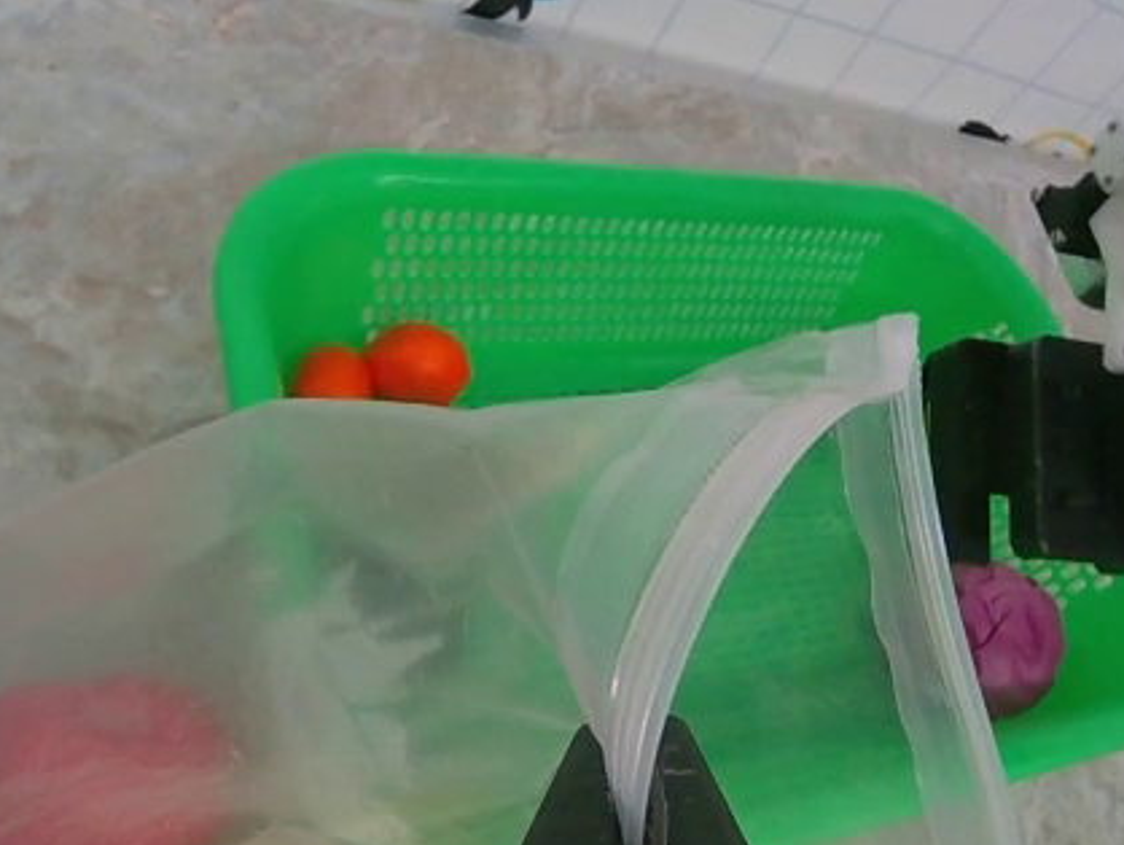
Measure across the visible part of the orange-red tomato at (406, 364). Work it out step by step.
Real size ≈ 3.9 cm
Edges: (369, 364), (469, 364)
Size in pixels = 469 − 369 = 100 px
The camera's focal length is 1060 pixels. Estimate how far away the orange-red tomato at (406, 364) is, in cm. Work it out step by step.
Distance = focal length × real size / size in pixels = 1060 × 3.9 / 100 = 41.3 cm
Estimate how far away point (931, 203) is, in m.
0.509
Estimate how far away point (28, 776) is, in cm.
28.2
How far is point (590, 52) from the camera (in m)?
0.645
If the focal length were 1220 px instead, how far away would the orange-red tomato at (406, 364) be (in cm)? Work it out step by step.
Distance = focal length × real size / size in pixels = 1220 × 3.9 / 100 = 47.6 cm
